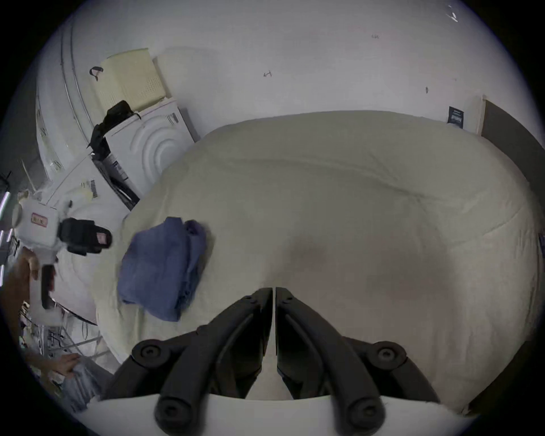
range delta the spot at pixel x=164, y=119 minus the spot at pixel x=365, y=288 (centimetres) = 52.9
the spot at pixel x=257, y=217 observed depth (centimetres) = 27.3
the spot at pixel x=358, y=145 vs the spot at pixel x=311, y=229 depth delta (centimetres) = 13.7
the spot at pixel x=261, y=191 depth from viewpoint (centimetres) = 31.9
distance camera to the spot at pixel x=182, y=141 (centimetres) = 85.6
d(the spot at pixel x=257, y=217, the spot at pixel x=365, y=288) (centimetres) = 19.6
